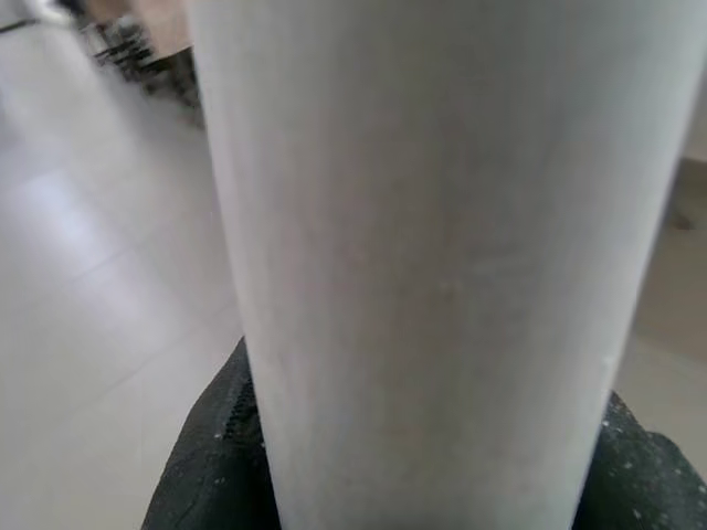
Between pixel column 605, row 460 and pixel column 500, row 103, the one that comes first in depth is pixel column 500, row 103.
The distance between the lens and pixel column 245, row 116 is 4.8 centimeters.
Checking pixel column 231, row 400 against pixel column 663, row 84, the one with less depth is pixel column 663, row 84.
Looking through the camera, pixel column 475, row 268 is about 4.6 centimeters away.
